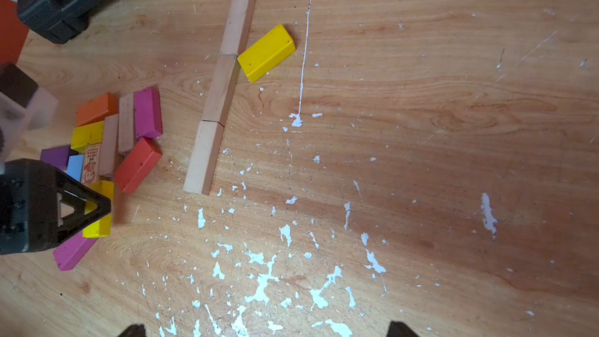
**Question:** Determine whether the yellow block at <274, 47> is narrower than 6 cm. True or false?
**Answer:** True

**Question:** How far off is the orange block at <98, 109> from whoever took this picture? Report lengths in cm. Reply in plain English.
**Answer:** Somewhere near 36.8 cm.

